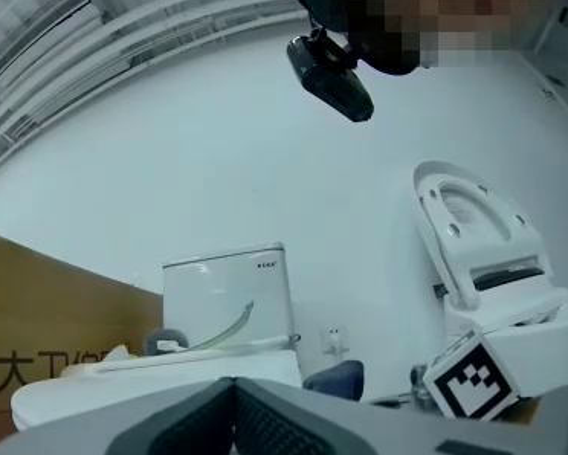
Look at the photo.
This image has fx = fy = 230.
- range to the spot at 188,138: 1.11 m
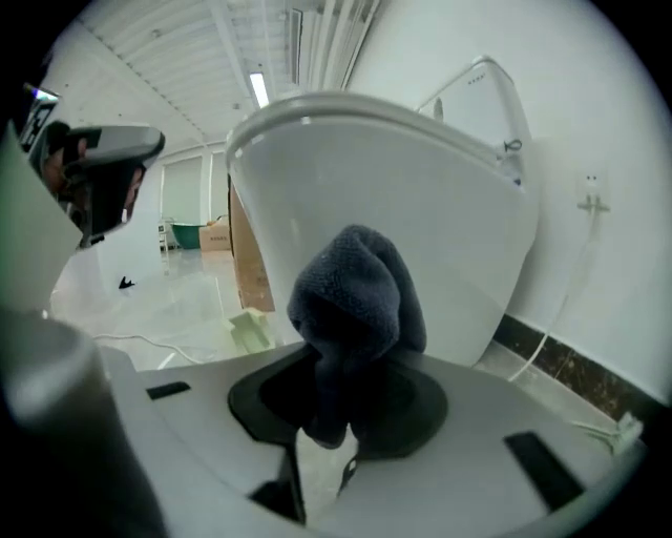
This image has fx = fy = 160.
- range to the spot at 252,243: 0.51 m
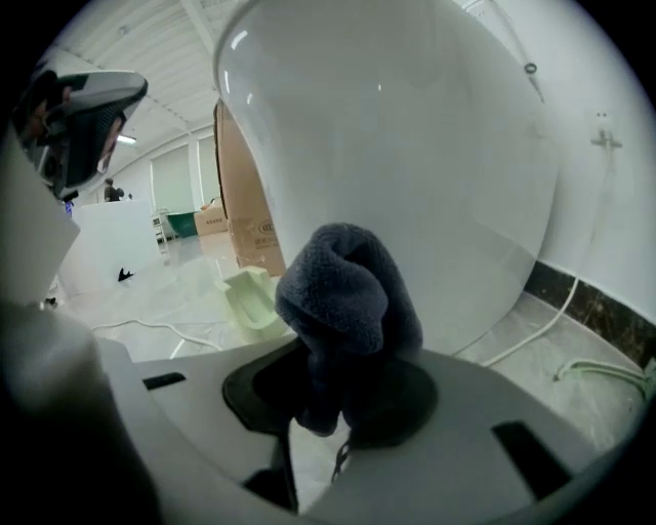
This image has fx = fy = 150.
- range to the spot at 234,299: 0.23 m
